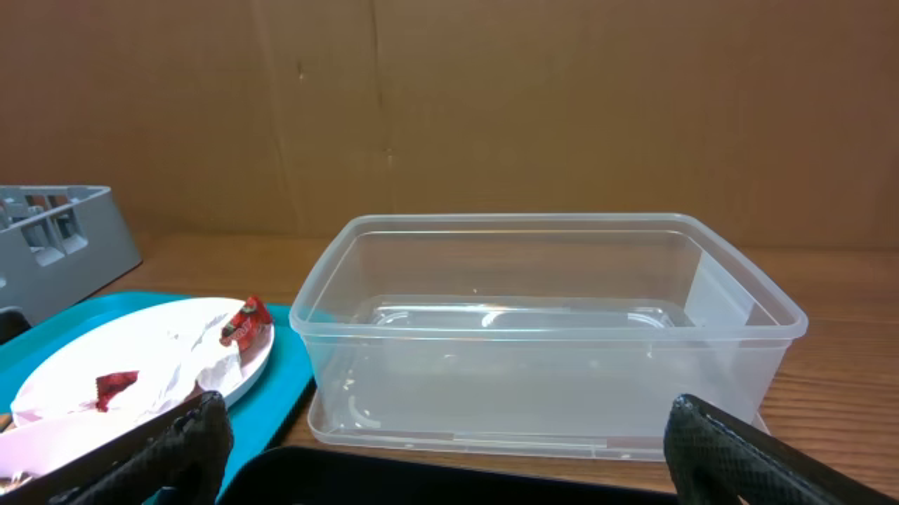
**To slide the teal tray located at (260, 411) away from the centre of the photo, which side of it should you push on, left or right?**
right

**If the teal tray located at (260, 411) swapped spots with whatever lies at the centre of the frame, would the teal tray located at (260, 411) head right or left?**
right

